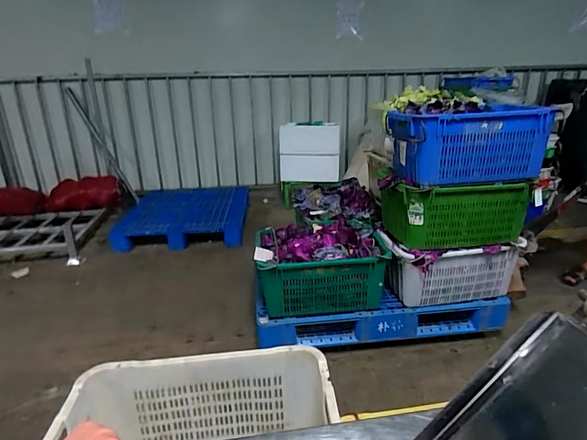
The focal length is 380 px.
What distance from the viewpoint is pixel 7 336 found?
1824 mm

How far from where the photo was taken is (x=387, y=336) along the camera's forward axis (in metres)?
1.732

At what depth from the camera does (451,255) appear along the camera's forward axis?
164.0 cm

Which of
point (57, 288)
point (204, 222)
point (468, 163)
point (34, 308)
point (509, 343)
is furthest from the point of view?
point (204, 222)

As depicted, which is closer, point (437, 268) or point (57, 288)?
point (437, 268)

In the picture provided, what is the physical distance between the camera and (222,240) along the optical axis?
110.38 inches

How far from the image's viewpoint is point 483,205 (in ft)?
5.172

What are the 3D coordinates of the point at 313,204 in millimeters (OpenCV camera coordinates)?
(118, -92, 2203)

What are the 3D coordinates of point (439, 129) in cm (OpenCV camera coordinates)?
(56.7, -35.2, 146.8)

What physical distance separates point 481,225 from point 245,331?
3.989 ft

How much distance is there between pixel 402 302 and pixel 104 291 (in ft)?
5.658

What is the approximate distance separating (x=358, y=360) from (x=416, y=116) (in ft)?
3.612

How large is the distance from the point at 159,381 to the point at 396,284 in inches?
45.02

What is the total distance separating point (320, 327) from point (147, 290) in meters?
1.176

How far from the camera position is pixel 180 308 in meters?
2.191

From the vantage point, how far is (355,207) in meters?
2.161

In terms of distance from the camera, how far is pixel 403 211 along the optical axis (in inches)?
63.06

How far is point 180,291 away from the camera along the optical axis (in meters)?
2.315

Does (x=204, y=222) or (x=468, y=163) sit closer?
(x=468, y=163)

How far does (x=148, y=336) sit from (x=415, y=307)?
129.9cm

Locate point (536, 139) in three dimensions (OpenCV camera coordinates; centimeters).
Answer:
(97.3, -32.5, 151.8)

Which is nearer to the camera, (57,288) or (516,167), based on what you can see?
(516,167)

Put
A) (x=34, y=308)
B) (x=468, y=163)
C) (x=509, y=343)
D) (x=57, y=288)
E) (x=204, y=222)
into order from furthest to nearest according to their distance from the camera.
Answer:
1. (x=204, y=222)
2. (x=57, y=288)
3. (x=34, y=308)
4. (x=468, y=163)
5. (x=509, y=343)
